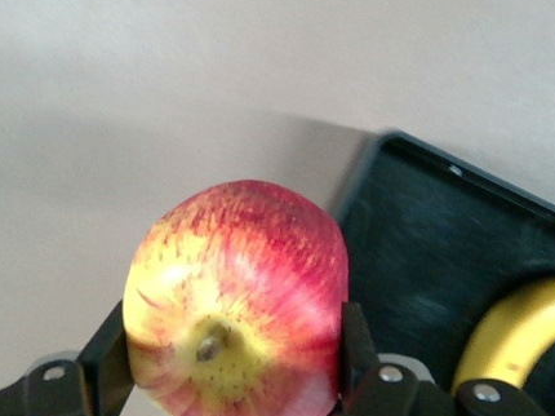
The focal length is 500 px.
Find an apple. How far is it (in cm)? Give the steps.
Location: (236, 287)
Opposite edges: (124, 301), (340, 321)
Apparent size = sqrt((340 - 124)^2 + (321 - 301)^2) = 217 px
Physical size ≈ 5.9 cm
Depth = focal length * physical size / apparent size = 500 * 5.9 / 217 = 13.6 cm
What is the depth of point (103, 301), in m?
0.442
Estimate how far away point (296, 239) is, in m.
0.138
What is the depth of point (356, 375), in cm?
12.1
